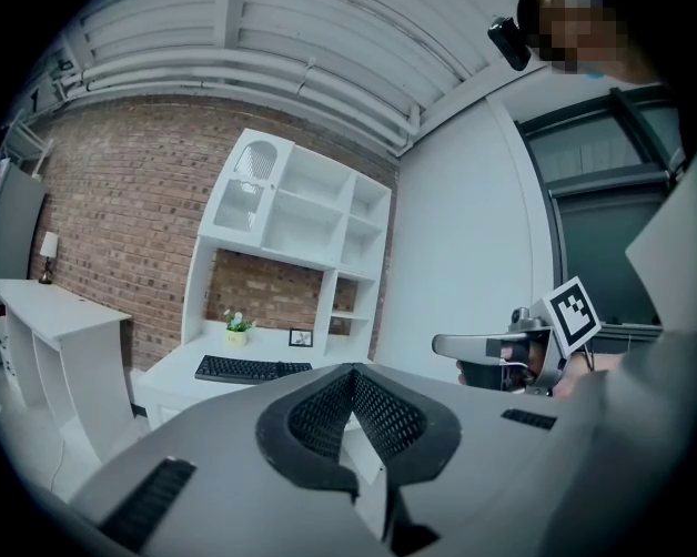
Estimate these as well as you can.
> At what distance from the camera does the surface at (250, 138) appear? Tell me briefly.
Around 26.6 inches.
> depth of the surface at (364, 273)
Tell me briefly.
Roughly 38.6 inches from the viewpoint.
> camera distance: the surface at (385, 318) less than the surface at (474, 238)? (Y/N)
N
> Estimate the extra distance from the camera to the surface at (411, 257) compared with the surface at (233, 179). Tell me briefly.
Close to 24.9 inches.
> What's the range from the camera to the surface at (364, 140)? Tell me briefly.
54.0 inches or so.
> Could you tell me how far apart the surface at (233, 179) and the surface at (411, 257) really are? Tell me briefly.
About 50.3 inches, straight-line.
